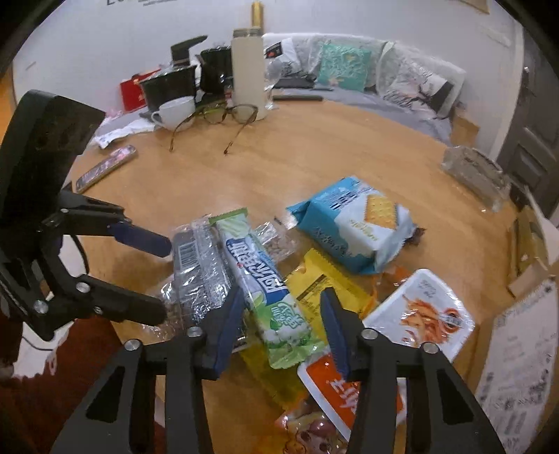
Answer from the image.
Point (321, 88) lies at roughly 1149 millimetres from the camera.
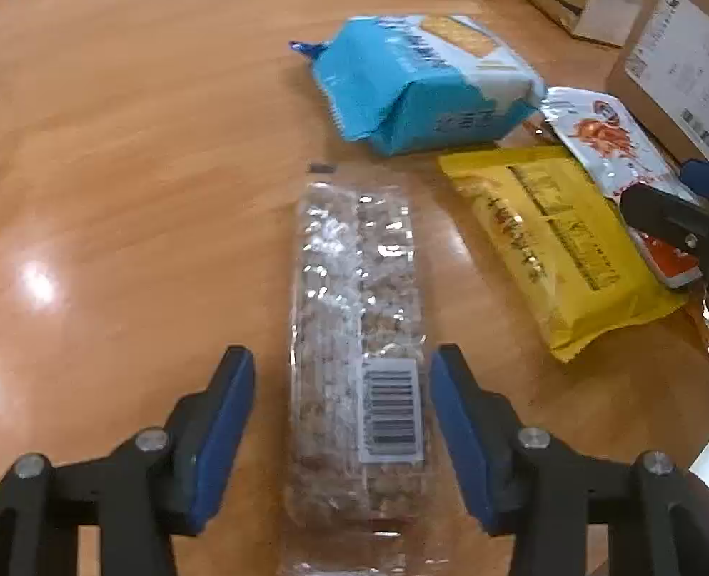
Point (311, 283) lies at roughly 138 millimetres from the camera.
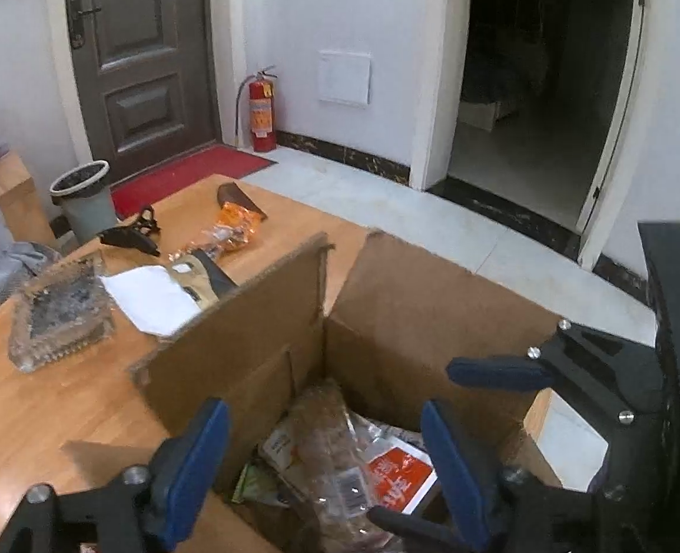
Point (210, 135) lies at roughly 2142 millimetres from the camera.
